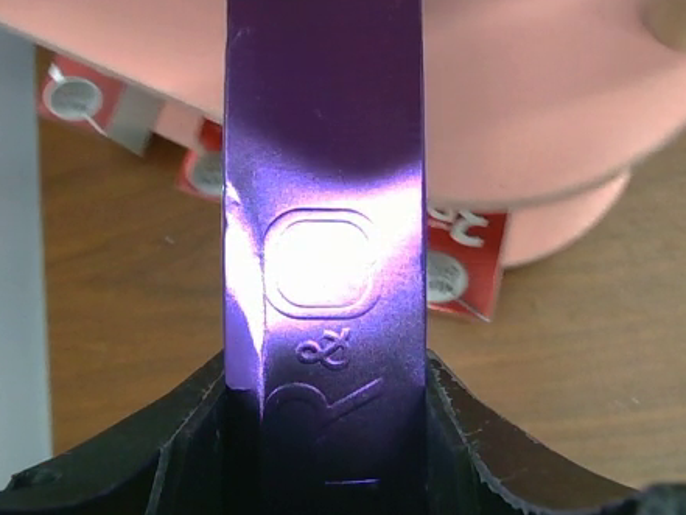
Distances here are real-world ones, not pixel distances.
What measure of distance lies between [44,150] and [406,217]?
42.1 cm

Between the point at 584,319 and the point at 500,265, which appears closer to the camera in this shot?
the point at 500,265

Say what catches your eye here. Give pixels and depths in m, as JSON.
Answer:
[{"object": "glossy purple toothpaste carton", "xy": [322, 111], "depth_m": 0.117}]

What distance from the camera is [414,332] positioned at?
0.371 feet

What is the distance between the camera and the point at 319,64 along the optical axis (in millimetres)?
119

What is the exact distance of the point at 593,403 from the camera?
0.35 meters

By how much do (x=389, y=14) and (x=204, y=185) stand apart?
245mm

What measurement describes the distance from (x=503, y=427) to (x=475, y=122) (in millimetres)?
122

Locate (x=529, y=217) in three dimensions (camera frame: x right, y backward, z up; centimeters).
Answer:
(10.8, -34.5, 2.3)

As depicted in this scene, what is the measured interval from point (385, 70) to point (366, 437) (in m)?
0.07

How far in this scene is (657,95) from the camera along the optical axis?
18.0 centimetres

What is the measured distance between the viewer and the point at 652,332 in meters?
0.35

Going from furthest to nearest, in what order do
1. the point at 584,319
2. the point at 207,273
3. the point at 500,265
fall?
1. the point at 207,273
2. the point at 584,319
3. the point at 500,265

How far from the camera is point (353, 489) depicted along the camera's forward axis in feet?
0.35

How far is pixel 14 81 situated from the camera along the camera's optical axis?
47.4 cm

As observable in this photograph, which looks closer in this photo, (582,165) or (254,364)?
(254,364)

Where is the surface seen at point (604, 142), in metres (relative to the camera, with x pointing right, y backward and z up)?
(0.080, -0.182, 0.035)

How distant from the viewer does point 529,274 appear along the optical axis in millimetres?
368
